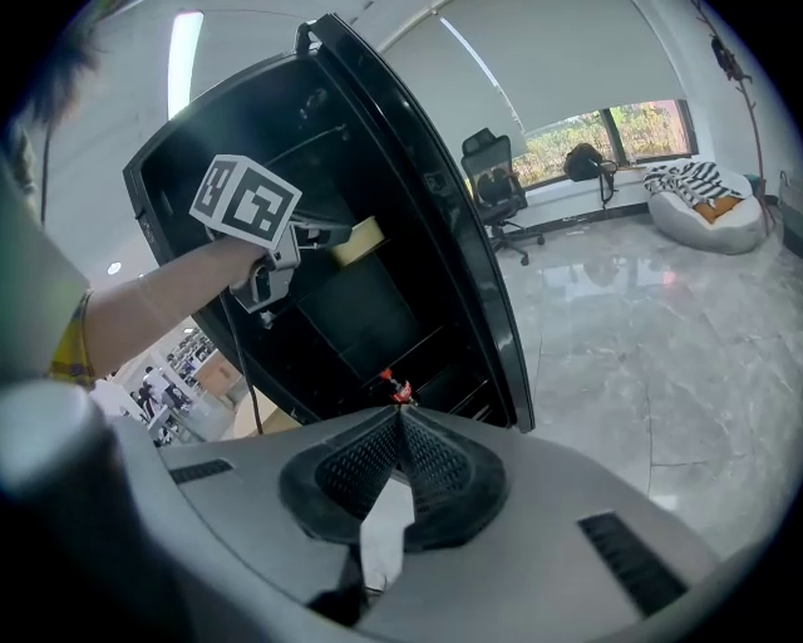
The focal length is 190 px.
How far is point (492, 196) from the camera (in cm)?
140.2
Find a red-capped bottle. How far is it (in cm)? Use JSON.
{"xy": [399, 389], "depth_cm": 46.3}
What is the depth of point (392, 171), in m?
0.226
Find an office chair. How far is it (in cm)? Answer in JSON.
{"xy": [494, 189], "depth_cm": 135.5}
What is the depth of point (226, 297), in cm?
22.5
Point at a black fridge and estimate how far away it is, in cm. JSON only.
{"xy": [414, 189], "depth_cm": 22.6}
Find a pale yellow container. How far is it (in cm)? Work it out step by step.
Pixel: (360, 237)
Endpoints: (335, 259), (380, 226)
Apparent size = √((380 − 335)² + (259 − 226)²) = 56 px
Physical size ≈ 9.9 cm
Distance from the camera = focal length × physical size / apparent size = 190 × 9.9 / 56 = 33.6 cm
